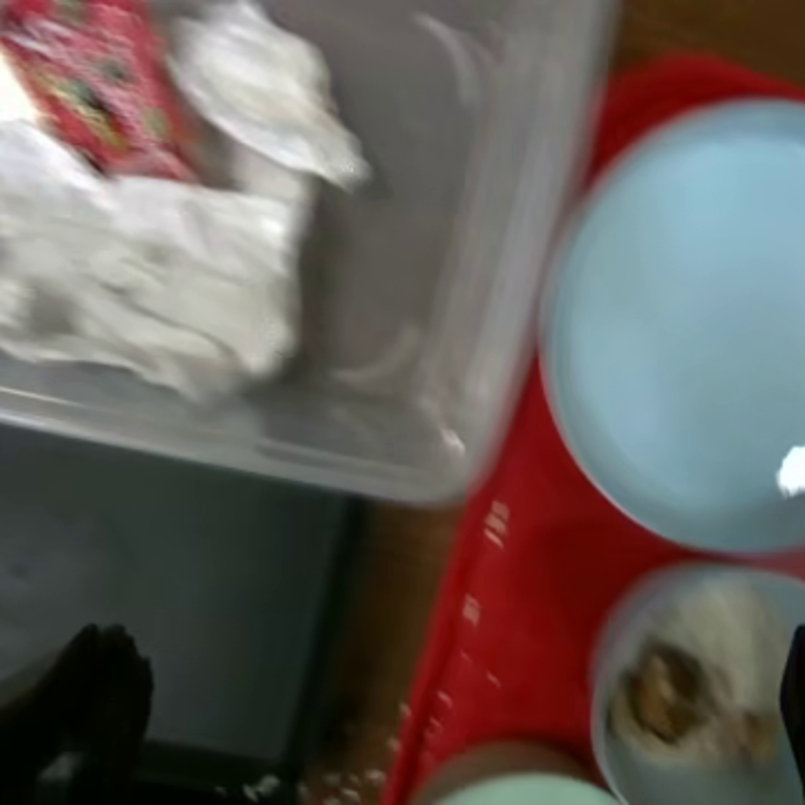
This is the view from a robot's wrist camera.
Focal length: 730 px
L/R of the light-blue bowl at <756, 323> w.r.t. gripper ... Right
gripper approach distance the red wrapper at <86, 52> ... 0.200 meters
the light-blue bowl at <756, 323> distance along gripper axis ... 0.229 meters
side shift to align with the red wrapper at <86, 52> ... Left: 0.129 meters
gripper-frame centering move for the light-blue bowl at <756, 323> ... Right: 0.127 meters; down: 0.035 meters
